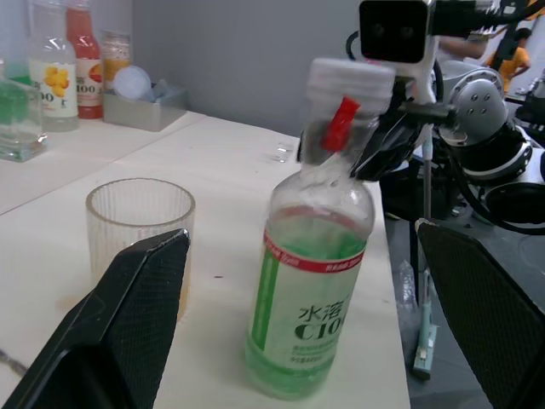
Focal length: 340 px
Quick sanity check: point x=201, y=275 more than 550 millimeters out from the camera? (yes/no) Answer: no
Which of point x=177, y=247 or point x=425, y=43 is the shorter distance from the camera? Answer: point x=177, y=247
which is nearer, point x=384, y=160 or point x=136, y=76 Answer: point x=384, y=160
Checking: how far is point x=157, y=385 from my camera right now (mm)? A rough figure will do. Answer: approximately 74 millimeters
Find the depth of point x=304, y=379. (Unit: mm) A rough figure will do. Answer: approximately 207 millimeters
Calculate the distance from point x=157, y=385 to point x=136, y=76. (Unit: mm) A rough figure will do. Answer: approximately 605 millimeters
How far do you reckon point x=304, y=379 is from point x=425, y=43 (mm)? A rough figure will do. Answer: approximately 214 millimeters
